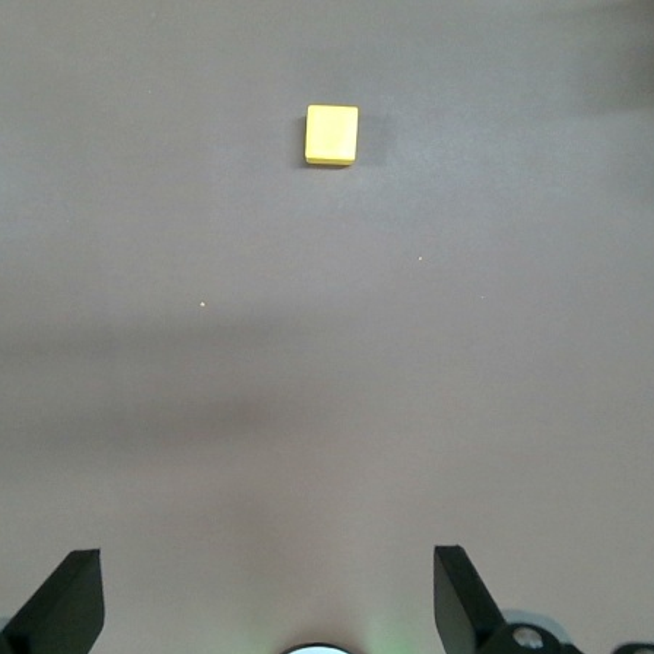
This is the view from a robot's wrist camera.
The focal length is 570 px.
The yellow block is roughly 2.0 in across.
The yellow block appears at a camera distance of 21.8 in.
